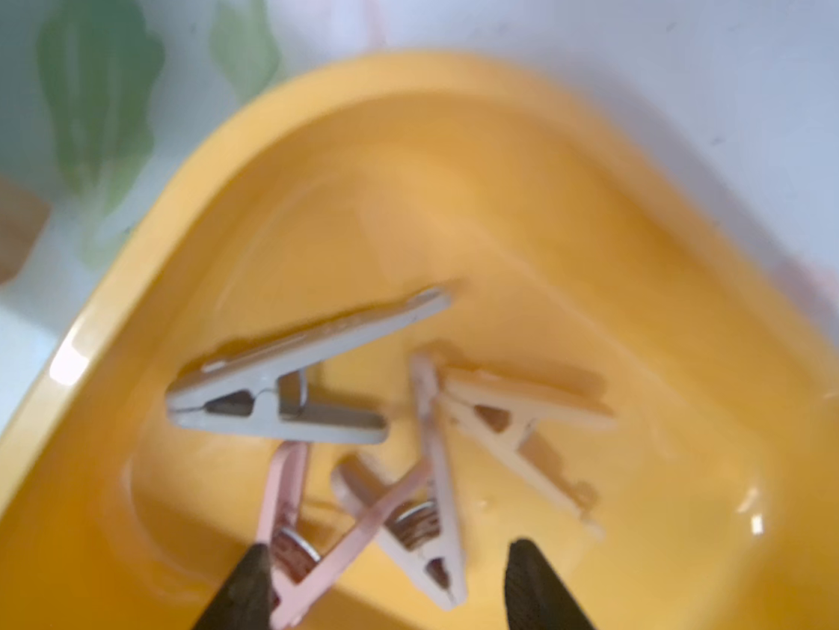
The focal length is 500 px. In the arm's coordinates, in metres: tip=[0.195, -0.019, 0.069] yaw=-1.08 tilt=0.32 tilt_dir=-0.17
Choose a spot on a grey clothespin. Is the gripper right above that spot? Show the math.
Grey clothespin: pixel (226, 397)
Spot straight below the gripper: (360, 432)
Offset right in the picture ≈ -0.035 m
Offset up in the picture ≈ 0.013 m
Picture right, in the arm's axes = (cos(yaw), sin(yaw)) = (cos(-1.08), sin(-1.08)) = (0.471, -0.882)
Picture up, in the arm's axes = (-sin(yaw), cos(yaw)) = (0.882, 0.471)
Move = offset right × picture right + offset up × picture up = -0.035 × (0.471, -0.882) + 0.013 × (0.882, 0.471) = (-0.005, 0.037) m
New position = tip + move = (0.195, -0.019) + (-0.005, 0.037) = (0.190, 0.018) m
Length of the move = √((-0.005)² + 0.037²) = 0.037 m
Lined up (within 0.02 m)? 0.037 ≥ 0.02, so no
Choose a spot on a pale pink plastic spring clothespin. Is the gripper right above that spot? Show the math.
Pale pink plastic spring clothespin: pixel (306, 572)
Spot straight below the gripper: (360, 432)
Offset right in the picture ≈ -0.015 m
Offset up in the picture ≈ -0.037 m
Picture right, in the arm's axes = (cos(yaw), sin(yaw)) = (cos(-1.08), sin(-1.08)) = (0.471, -0.882)
Picture up, in the arm's axes = (-sin(yaw), cos(yaw)) = (0.882, 0.471)
Move = offset right × picture right + offset up × picture up = -0.015 × (0.471, -0.882) + (-0.037) × (0.882, 0.471) = (-0.040, -0.004) m
New position = tip + move = (0.195, -0.019) + (-0.040, -0.004) = (0.155, -0.023) m
Length of the move = √((-0.040)² + (-0.004)²) = 0.040 m
Lined up (within 0.02 m)? 0.040 ≥ 0.02, so no
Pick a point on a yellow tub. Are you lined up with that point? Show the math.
Yellow tub: pixel (799, 569)
Spot straight below the gripper: (360, 432)
Offset right in the picture ≈ 0.153 m
Offset up in the picture ≈ -0.059 m
Picture right, in the arm's axes = (cos(yaw), sin(yaw)) = (cos(-1.08), sin(-1.08)) = (0.471, -0.882)
Picture up, in the arm's axes = (-sin(yaw), cos(yaw)) = (0.882, 0.471)
Move = offset right × picture right + offset up × picture up = 0.153 × (0.471, -0.882) + (-0.059) × (0.882, 0.471) = (0.020, -0.163) m
New position = tip + move = (0.195, -0.019) + (0.020, -0.163) = (0.215, -0.182) m
Length of the move = √(0.020² + (-0.163)²) = 0.164 m
Lined up (within 0.02 m)? 0.164 ≥ 0.02, so no
